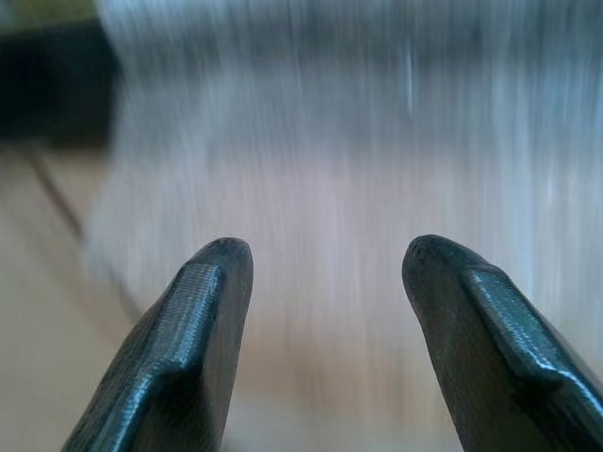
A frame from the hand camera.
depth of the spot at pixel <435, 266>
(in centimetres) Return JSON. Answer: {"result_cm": 9}
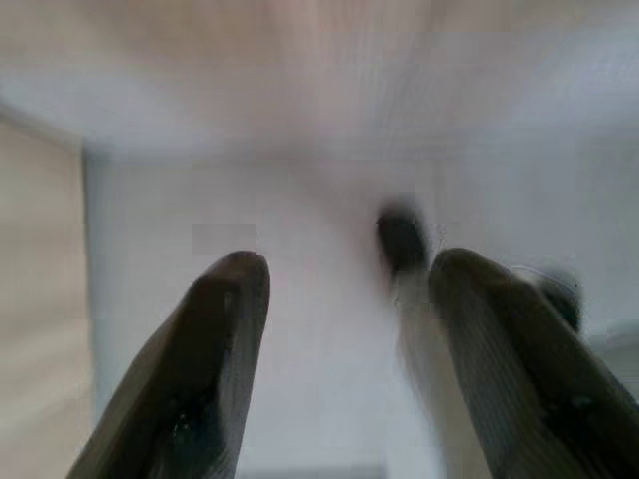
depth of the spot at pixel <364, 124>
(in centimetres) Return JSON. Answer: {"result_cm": 49}
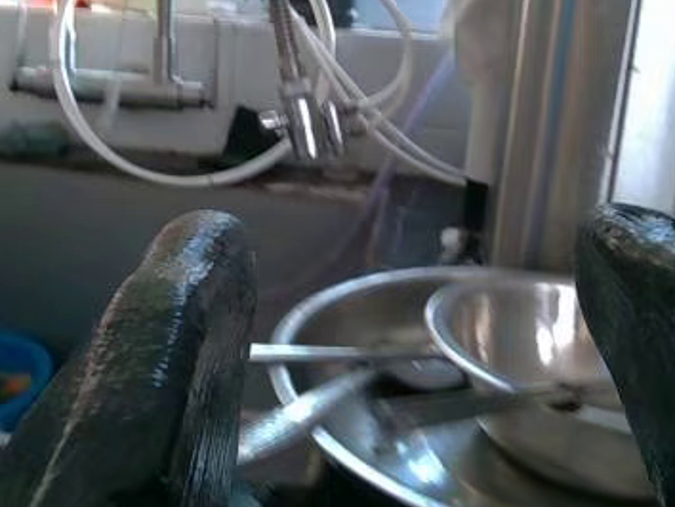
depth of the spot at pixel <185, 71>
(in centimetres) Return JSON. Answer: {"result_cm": 66}
